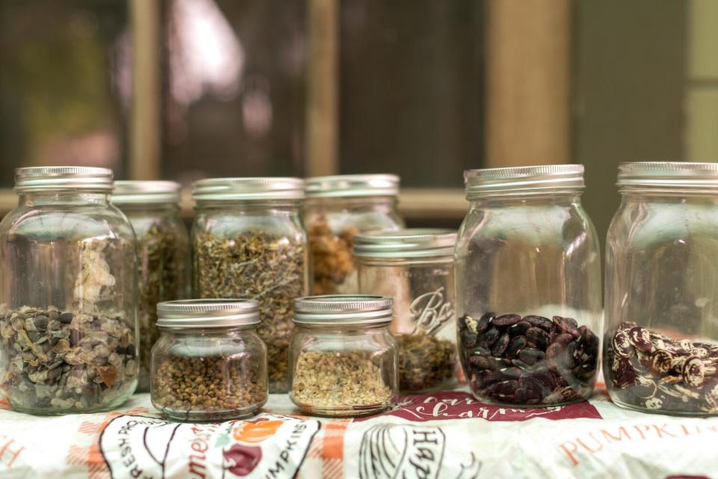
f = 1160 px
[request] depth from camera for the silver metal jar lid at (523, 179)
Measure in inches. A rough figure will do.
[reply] roughly 33 in
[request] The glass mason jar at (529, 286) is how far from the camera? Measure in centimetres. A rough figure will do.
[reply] roughly 85 cm
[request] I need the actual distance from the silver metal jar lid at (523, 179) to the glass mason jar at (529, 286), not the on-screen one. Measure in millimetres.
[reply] roughly 79 mm
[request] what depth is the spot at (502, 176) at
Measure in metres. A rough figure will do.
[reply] roughly 0.85 m
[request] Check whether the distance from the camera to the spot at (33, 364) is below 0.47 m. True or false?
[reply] false
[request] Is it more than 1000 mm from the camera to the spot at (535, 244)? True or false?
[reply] false
